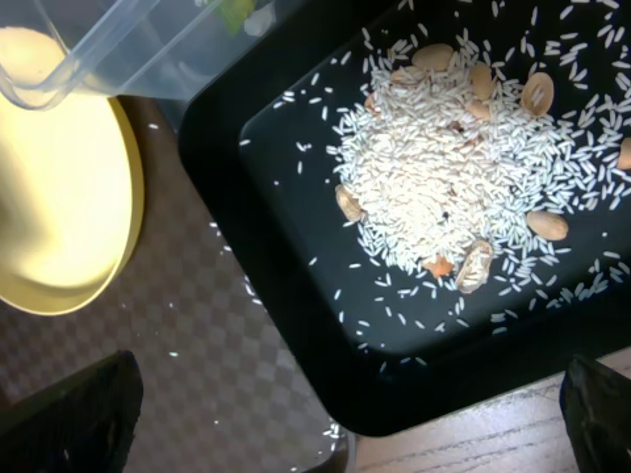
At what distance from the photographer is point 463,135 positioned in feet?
0.64

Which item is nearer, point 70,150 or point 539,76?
point 539,76

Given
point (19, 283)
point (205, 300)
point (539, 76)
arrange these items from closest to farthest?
point (539, 76) → point (205, 300) → point (19, 283)

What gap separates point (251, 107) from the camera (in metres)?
0.23

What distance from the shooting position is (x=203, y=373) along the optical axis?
28.9 centimetres

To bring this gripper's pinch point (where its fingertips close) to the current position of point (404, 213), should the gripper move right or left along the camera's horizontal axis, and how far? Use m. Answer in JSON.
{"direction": "right", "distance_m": 0.038}

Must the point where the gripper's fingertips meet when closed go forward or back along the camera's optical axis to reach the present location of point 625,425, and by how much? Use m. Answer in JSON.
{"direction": "back", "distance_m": 0.026}

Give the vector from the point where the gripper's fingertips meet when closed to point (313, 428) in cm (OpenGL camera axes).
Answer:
(-0.8, -8.4, -16.8)

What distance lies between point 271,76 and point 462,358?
6.81 inches

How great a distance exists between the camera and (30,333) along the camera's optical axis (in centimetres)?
34.9

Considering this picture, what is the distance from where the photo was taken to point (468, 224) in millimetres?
202

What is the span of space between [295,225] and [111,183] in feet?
0.43

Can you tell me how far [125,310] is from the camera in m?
0.31

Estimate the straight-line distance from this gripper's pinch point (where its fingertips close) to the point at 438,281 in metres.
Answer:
0.13

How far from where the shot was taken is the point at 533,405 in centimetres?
20.9

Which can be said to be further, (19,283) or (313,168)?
(19,283)

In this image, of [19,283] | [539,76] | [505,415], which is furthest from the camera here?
[19,283]

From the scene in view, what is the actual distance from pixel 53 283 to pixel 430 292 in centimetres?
27.3

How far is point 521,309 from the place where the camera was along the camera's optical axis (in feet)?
0.66

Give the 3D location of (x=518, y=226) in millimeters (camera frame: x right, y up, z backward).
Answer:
(95, 5, -193)

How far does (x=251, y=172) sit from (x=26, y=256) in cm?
20.4

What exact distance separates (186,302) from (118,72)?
0.15 metres

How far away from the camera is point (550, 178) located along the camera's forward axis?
0.603 feet

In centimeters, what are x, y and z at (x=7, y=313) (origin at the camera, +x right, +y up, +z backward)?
(-24.5, -6.1, -35.6)

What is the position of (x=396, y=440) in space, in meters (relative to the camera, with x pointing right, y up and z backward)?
(0.047, -0.118, -0.243)

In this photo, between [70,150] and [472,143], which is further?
[70,150]

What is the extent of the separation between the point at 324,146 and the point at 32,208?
0.755 feet
